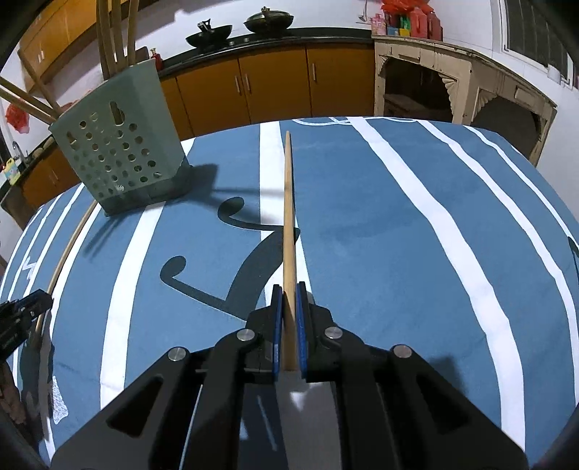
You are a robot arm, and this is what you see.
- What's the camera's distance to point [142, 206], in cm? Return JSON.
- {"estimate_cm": 20.9}
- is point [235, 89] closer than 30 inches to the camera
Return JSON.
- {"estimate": false}
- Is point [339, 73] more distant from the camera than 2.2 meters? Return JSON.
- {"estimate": false}
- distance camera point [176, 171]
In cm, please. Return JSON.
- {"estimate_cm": 19.8}
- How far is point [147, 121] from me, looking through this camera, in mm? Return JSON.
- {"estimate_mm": 143}
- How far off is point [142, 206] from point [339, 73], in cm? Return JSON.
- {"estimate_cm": 129.9}
